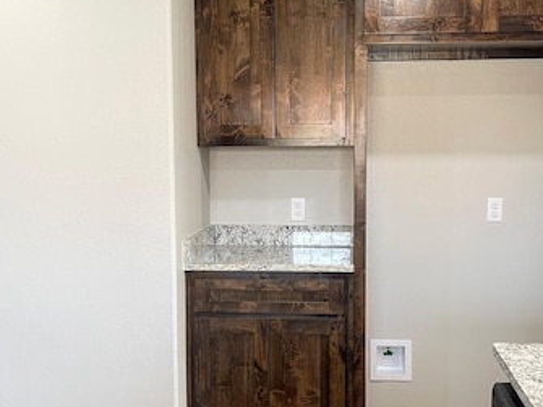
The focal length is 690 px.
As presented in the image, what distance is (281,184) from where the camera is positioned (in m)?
3.33

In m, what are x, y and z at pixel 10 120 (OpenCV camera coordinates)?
(-1.02, -0.32, 2.76)

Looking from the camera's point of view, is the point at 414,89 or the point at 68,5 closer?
the point at 68,5

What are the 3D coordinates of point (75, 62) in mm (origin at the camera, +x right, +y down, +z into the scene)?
(-757, -545, 2714)

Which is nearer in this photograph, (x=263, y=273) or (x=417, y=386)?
(x=263, y=273)

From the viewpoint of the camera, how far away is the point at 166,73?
2680 mm

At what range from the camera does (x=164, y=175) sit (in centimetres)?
271

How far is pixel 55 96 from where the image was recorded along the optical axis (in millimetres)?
2731

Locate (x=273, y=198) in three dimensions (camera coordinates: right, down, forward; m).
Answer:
(0.01, -0.02, 3.34)

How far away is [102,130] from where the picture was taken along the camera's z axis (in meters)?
2.73

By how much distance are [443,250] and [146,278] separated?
1.44m

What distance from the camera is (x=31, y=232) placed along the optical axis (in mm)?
2788

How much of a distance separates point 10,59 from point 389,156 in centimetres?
171

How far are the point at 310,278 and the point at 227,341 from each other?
447 mm

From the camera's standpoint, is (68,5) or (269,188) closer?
(68,5)

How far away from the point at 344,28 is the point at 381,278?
120 cm

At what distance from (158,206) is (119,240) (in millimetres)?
210

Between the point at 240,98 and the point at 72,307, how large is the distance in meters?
1.14

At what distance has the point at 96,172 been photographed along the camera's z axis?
274 cm

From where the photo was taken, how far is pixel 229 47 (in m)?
3.06

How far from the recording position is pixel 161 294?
276 centimetres
